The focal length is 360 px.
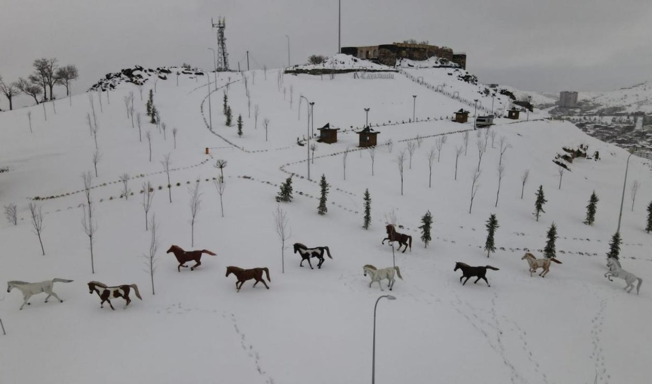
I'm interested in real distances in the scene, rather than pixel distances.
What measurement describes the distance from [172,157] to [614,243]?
46.1m

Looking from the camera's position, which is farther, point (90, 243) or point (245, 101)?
point (245, 101)

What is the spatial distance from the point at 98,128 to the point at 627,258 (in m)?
67.0

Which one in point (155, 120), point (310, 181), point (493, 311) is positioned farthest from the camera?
point (155, 120)

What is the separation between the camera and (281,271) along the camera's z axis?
66.7 feet

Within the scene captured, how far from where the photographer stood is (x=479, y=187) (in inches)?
1666

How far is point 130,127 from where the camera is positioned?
187 feet

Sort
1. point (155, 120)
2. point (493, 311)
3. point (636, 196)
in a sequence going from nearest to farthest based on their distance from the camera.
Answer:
point (493, 311)
point (636, 196)
point (155, 120)

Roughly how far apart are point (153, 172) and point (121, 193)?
9151mm

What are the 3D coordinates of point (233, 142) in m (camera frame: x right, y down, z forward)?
(-13.86, -7.45, 53.47)

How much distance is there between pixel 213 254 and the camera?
19656 mm

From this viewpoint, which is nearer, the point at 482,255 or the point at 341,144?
the point at 482,255

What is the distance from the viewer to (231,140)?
54156mm

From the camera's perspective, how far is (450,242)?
28.2 m

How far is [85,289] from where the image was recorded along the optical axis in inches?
692

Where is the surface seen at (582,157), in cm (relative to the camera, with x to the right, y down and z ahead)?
(4653, -623, 6456)

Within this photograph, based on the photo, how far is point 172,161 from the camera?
144 feet

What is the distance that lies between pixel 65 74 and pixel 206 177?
65655 mm

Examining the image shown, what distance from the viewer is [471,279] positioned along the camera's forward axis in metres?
22.3

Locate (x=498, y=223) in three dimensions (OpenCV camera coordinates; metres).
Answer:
(16.47, 3.04, 34.06)

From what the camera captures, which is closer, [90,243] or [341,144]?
[90,243]

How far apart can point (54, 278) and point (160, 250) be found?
539 cm

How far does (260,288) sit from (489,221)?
1788 cm
